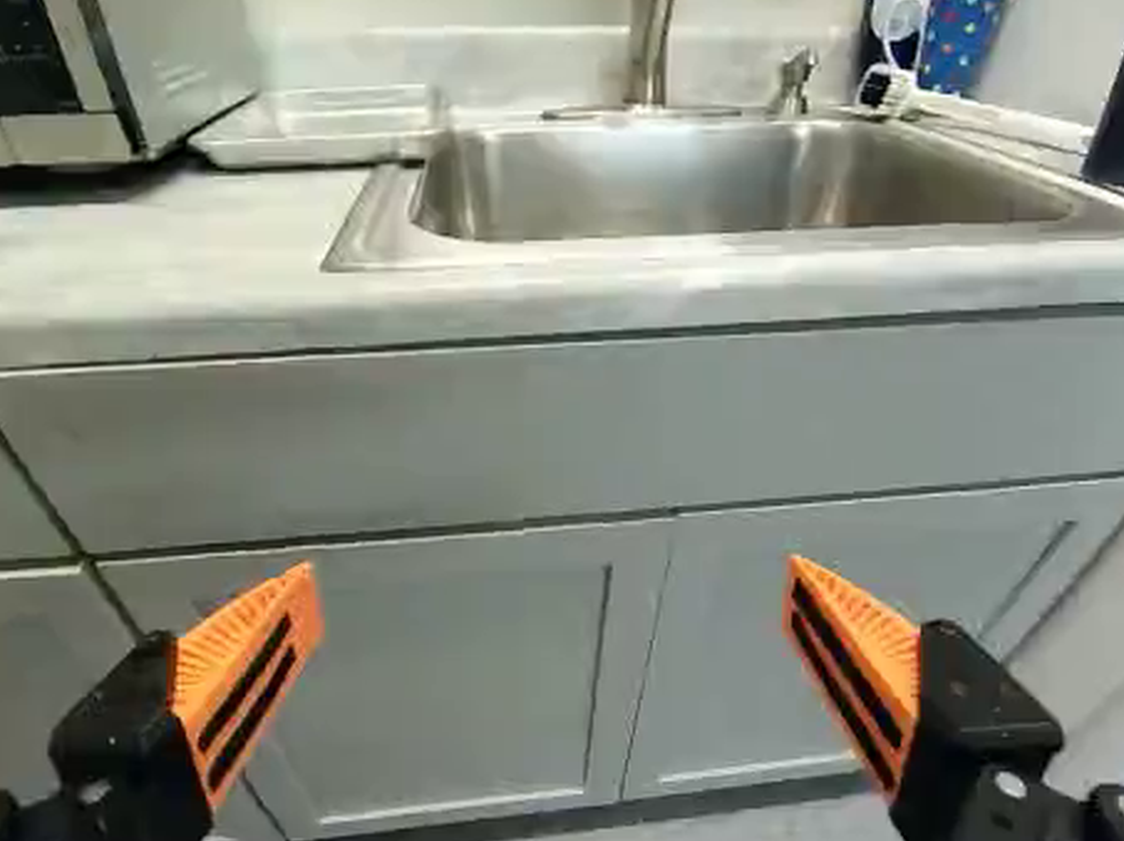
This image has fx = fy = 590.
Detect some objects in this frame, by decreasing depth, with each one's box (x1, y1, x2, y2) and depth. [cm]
clear plastic tray: [189, 84, 447, 169], 73.2 cm
gray cabinet: [104, 521, 670, 839], 58.4 cm

